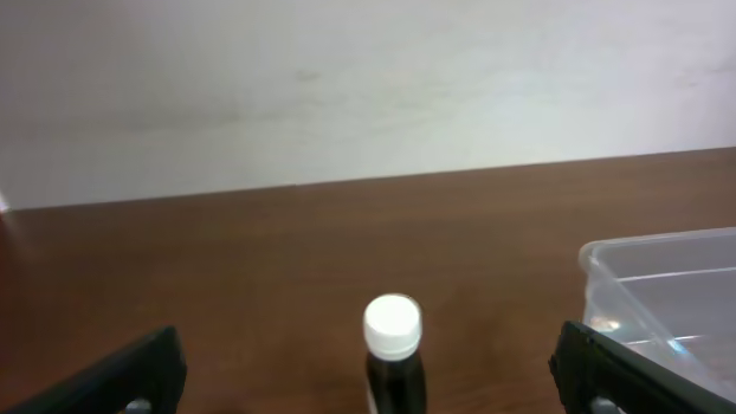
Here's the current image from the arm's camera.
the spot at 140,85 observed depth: 55 cm
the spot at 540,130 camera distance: 62 cm
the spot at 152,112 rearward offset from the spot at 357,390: 29 cm
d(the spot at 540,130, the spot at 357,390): 51 cm
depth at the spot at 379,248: 45 cm
